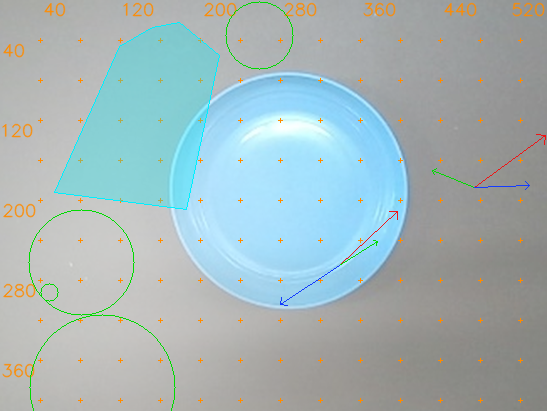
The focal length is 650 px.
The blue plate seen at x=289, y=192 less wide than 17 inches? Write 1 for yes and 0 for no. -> 1
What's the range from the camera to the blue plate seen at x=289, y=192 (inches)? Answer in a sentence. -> The range from the camera to the blue plate seen at x=289, y=192 is 22 inches.
